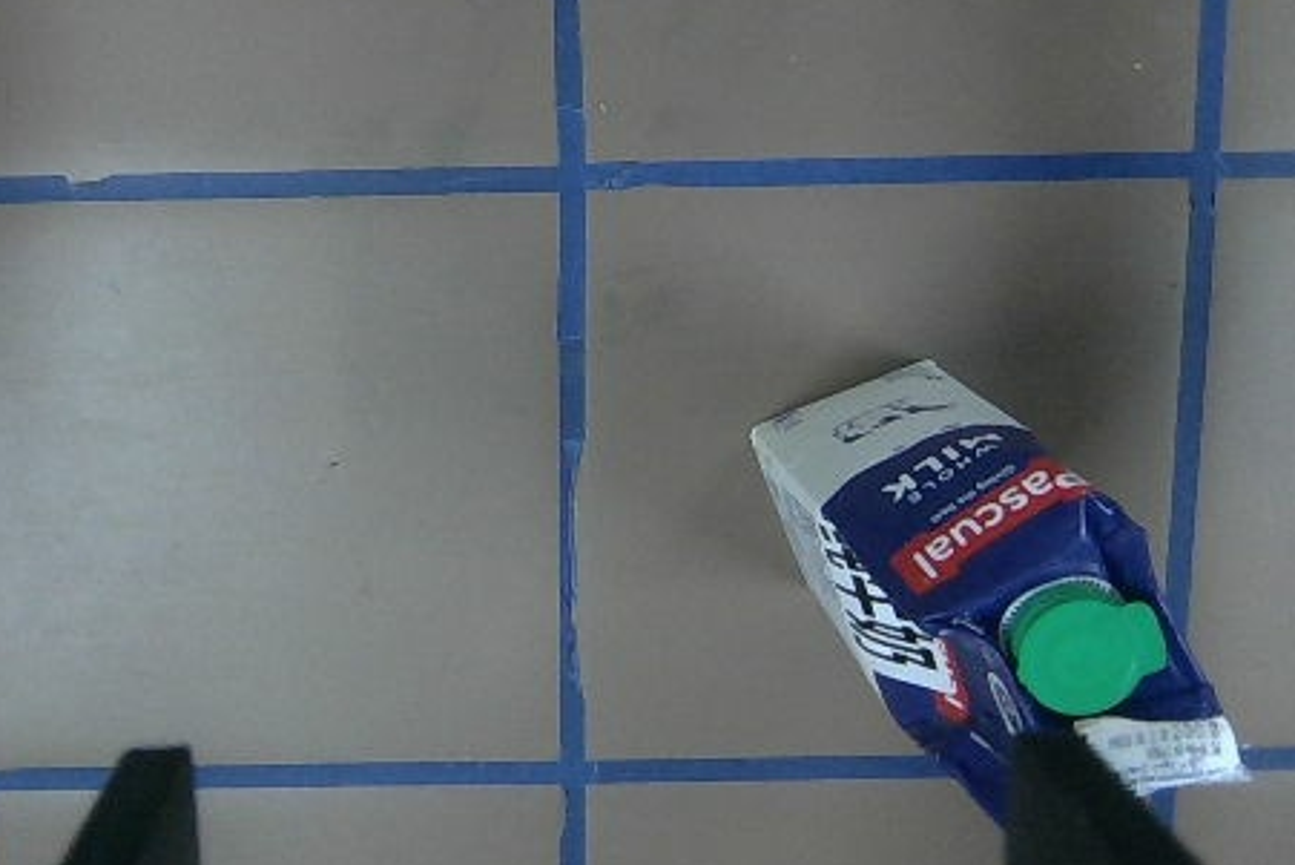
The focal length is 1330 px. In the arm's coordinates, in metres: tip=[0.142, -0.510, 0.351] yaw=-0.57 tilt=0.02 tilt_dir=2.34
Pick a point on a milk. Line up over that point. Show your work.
Milk: at (977, 587)
Where the gripper would land: (545, 355)
Offset right in the image: about 0.106 m
Offset up in the image: about -0.035 m
Image right, in the arm's axes = (cos(yaw), sin(yaw)) = (cos(-0.57), sin(-0.57)) = (0.842, -0.540)
Image up, in the arm's axes = (-sin(yaw), cos(yaw)) = (0.540, 0.842)
Move = offset right * image right + offset up * image up = 0.106 * (0.842, -0.540) + (-0.035) * (0.540, 0.842) = (0.070, -0.087) m
New position = tip + move = (0.142, -0.510) + (0.070, -0.087) = (0.212, -0.597) m
Distance to move = sqrt(0.070^2 + (-0.087)^2) = 0.112 m
Lined up to begin with (within 0.02 m)? 0.112 >= 0.02, so no
